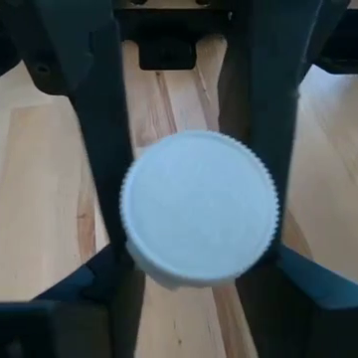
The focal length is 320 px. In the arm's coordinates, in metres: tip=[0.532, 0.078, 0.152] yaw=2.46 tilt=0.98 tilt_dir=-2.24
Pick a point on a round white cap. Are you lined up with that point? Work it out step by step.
Round white cap: at (200, 207)
Where the gripper would land if lowered vertically: (182, 328)
Gap right in the image ≈ -0.002 m
Gap up in the image ≈ -0.018 m, ignoring height (the point only appears above the landing spot because of the viewpoint)
Image right, in the arm's axes = (cos(yaw), sin(yaw)) = (cos(2.46), sin(2.46)) = (-0.777, 0.630)
Image up, in the arm's axes = (-sin(yaw), cos(yaw)) = (-0.630, -0.777)
Move = gap right × image right + gap up × image up = -0.002 × (-0.777, 0.630) + (-0.018) × (-0.630, -0.777) = (0.013, 0.013) m
Target = tip + move = (0.532, 0.078) + (0.013, 0.013) = (0.545, 0.091) m
Distance to move = √(0.013² + 0.013²) = 0.018 m
Lined up (within 0.02 m)? 0.018 < 0.02, so yes
